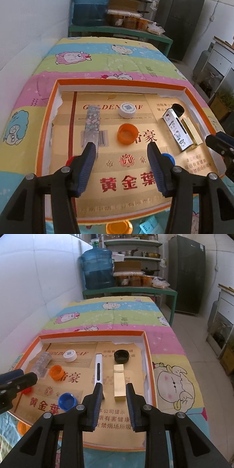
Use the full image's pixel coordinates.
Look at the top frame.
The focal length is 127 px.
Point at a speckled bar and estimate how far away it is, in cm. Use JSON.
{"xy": [92, 124], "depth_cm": 17.2}
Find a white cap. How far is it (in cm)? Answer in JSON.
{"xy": [127, 109], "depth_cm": 21.8}
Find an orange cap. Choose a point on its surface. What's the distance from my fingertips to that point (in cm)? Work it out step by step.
Where the fingertips would meet: at (121, 144), depth ~ 13.1 cm
Orange cap: at (127, 133), depth ~ 19.2 cm
Ahead = object depth - fingertip depth = 19.2 - 13.1 = 6.1 cm
Right of the fingertips ~ 0.8 cm
Down from the fingertips ~ -0.3 cm
Distance = sqrt(ahead**2 + right**2 + down**2) = sqrt(6.1**2 + 0.8**2 + (-0.3)**2) = 6.2 cm
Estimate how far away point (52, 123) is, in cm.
18.0
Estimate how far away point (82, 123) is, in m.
0.195
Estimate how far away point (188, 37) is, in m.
1.658
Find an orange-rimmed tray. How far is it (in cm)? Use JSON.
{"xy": [56, 92], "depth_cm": 20.9}
